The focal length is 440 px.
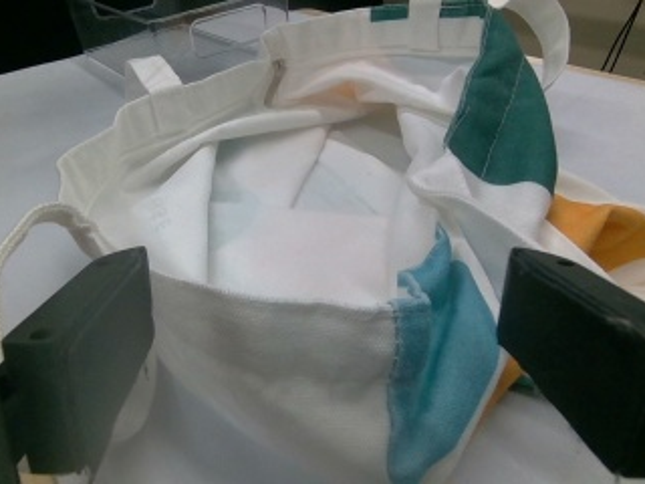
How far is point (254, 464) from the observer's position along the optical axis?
0.16 m

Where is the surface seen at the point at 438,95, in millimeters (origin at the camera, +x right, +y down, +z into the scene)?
(72, -92, 281)

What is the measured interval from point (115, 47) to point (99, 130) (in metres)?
0.13

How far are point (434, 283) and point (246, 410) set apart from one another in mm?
77

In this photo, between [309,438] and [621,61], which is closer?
[309,438]

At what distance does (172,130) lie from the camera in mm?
290

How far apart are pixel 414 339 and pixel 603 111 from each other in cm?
33.8

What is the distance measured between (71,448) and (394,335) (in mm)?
78

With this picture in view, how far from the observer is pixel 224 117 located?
0.32 meters

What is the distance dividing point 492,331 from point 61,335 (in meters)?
0.13

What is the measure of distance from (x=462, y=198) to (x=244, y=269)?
110 millimetres

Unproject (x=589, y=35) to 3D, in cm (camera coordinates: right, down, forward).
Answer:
(72.2, -56.2, 124.8)

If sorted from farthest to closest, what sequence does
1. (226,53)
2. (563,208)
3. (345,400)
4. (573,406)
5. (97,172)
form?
(226,53), (97,172), (563,208), (345,400), (573,406)

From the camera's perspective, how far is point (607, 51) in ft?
4.03

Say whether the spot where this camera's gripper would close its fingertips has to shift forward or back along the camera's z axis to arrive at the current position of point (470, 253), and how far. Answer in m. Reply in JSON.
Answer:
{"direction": "forward", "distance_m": 0.053}

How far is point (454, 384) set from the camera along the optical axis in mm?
140

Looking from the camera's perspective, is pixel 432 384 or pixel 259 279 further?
pixel 259 279

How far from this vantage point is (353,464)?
12.4 cm

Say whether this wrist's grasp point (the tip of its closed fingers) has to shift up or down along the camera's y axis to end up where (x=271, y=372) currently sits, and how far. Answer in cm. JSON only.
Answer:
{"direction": "down", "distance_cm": 3.0}

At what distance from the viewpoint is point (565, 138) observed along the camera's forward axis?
333 millimetres

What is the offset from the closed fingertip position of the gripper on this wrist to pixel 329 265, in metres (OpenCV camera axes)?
(0.004, 0.005, 0.107)

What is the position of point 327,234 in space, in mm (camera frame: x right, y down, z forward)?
(2, -4, 237)

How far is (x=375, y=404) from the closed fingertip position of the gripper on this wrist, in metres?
0.04

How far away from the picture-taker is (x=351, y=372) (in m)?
0.12

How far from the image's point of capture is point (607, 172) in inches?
11.76

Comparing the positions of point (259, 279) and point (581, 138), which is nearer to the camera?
point (259, 279)

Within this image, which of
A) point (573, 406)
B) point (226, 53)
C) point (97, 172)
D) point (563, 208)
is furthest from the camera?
point (226, 53)
